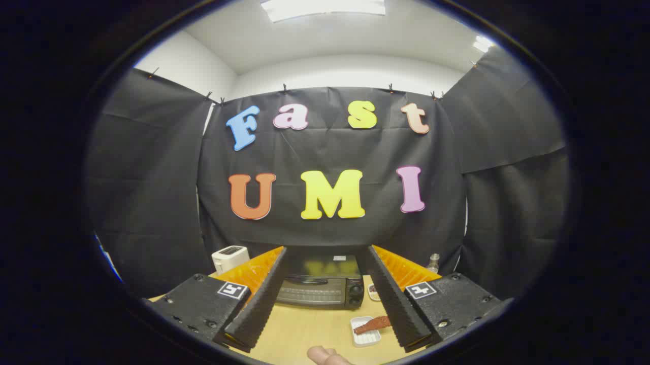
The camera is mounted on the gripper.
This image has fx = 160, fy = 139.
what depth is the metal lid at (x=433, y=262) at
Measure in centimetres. 50.5
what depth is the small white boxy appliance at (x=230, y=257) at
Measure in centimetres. 57.7
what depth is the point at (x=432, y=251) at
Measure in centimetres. 77.1
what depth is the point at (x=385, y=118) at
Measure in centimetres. 95.7
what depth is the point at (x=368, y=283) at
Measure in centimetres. 62.6
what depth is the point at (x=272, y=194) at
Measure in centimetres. 88.5
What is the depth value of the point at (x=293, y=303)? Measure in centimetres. 42.5
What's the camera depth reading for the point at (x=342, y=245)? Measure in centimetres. 81.3
